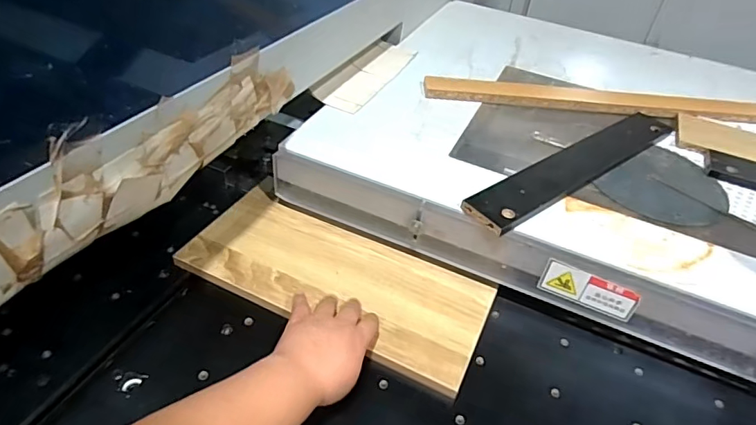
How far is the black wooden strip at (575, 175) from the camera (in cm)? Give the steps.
Endpoints: (476, 220), (664, 123)
True size: about 28.1 cm
Apparent size = sqrt((664 - 476)^2 + (220 - 123)^2) = 212 px
Focal length: about 490 px
Distance = focal length * true size / apparent size = 490 * 28.1 / 212 = 64.9 cm
